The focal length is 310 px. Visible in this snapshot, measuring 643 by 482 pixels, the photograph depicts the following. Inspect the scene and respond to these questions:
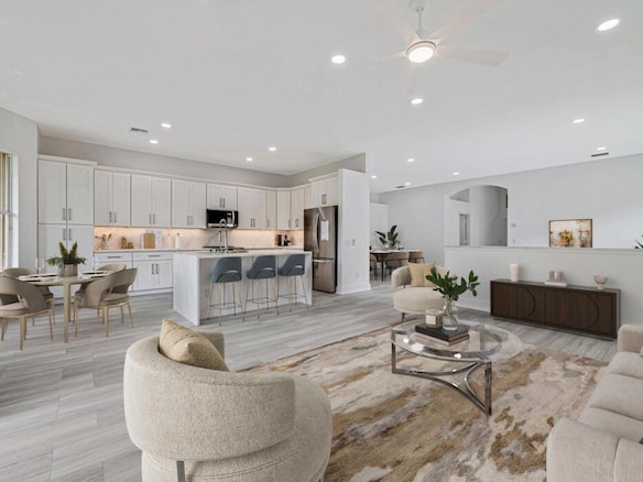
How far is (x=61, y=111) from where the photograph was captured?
484cm

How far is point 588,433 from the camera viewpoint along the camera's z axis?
3.59 ft

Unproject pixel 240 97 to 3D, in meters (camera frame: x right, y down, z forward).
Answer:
(-1.13, -2.00, 4.31)

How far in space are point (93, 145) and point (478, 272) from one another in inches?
318

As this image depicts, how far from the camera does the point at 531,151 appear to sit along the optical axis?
7112 mm

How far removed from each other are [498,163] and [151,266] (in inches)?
352

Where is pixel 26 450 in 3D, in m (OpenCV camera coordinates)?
(-1.77, 1.26, 1.86)

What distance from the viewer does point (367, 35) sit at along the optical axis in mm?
2957

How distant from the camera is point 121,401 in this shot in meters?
2.43

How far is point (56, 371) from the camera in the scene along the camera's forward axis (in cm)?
293

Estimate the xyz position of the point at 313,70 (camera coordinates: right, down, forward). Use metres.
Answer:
(-0.10, -1.97, 3.59)

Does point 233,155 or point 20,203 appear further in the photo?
point 233,155

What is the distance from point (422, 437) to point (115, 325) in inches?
172

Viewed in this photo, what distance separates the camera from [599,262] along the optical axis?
4.26m

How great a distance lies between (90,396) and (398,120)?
5.25 metres

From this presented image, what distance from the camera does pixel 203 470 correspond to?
3.70 ft

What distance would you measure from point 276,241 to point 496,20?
7.40 metres

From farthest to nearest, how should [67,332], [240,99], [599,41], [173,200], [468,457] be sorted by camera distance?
1. [173,200]
2. [240,99]
3. [67,332]
4. [599,41]
5. [468,457]

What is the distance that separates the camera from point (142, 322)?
14.9 ft

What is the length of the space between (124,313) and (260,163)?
468cm

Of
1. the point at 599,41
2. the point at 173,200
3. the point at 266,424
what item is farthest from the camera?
the point at 173,200

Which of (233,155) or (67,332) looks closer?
(67,332)

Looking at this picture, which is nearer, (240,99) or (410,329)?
(410,329)
